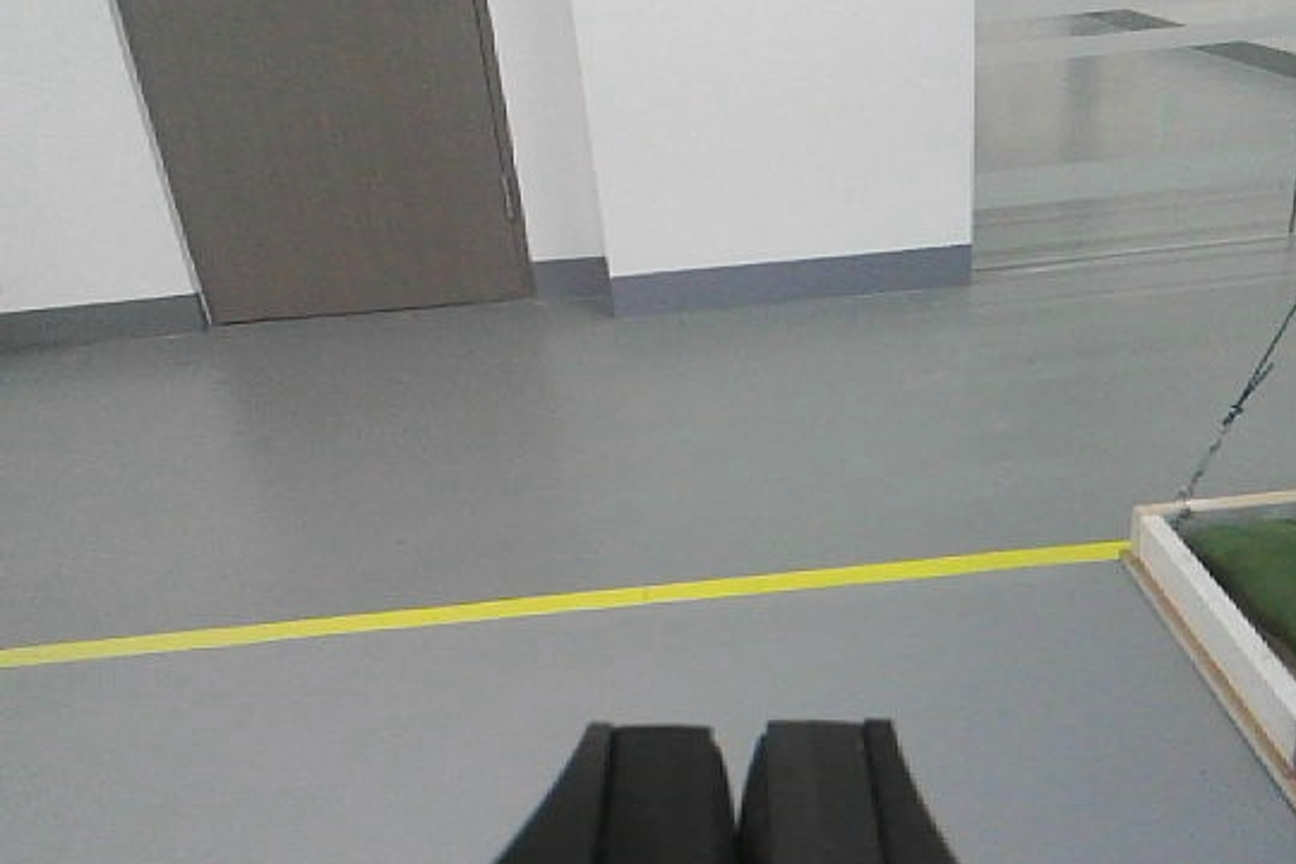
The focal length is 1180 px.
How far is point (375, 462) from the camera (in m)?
2.41
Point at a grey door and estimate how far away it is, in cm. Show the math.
Pixel: (327, 135)
Endpoints: (160, 154), (505, 122)
Span in pixels = √((505 − 160)² + (154 − 122)²) = 346 px
Actual span ≈ 89.8 cm
Distance = focal length × actual span / span in pixels = 1180 × 89.8 / 346 = 306.3 cm
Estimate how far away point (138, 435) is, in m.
2.66
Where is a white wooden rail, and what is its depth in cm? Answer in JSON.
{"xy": [1225, 639], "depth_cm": 149.4}
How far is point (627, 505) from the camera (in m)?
2.14
